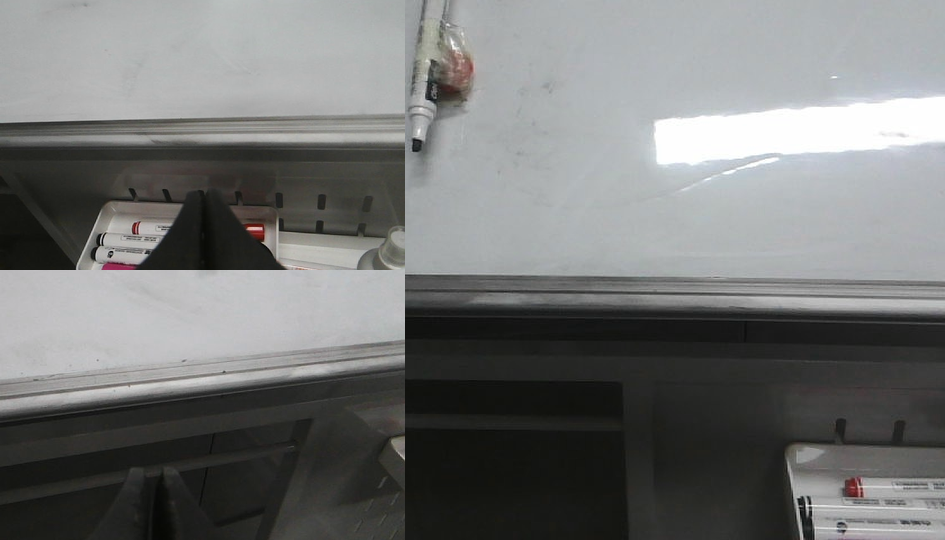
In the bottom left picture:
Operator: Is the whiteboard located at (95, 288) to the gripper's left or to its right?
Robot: left
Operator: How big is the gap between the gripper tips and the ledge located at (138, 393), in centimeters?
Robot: 11.3
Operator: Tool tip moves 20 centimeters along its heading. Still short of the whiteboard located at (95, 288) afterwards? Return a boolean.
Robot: false
